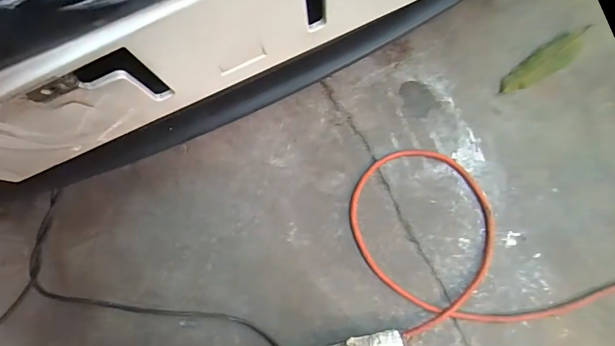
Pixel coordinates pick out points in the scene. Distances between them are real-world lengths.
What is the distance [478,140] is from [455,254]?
174mm

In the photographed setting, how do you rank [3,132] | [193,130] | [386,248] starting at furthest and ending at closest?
[386,248], [193,130], [3,132]

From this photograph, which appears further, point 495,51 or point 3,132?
point 495,51

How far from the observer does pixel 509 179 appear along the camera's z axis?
1.858 ft

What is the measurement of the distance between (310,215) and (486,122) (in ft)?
0.989

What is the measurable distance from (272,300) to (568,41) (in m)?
0.607

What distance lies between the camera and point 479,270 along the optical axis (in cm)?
56.3

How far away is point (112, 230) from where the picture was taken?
596 millimetres

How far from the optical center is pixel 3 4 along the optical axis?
15.8cm

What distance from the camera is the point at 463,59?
60.6 centimetres

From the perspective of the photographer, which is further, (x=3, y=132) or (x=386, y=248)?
(x=386, y=248)

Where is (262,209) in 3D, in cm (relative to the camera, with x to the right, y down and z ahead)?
(-7.0, 5.7, 59.6)

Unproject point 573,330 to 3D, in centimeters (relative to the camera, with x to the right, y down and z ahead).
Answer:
(39.3, 23.4, 57.4)

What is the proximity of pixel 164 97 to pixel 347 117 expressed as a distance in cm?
35.9

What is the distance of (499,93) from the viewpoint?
0.590m

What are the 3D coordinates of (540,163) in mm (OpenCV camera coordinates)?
(328, -13, 542)

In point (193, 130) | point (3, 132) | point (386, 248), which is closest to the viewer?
point (3, 132)

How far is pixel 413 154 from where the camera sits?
0.586 meters

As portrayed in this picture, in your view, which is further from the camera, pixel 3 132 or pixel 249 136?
pixel 249 136

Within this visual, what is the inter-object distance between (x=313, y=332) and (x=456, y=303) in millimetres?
211

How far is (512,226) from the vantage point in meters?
0.561

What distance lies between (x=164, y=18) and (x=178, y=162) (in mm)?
419

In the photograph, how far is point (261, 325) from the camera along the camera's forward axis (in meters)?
0.579
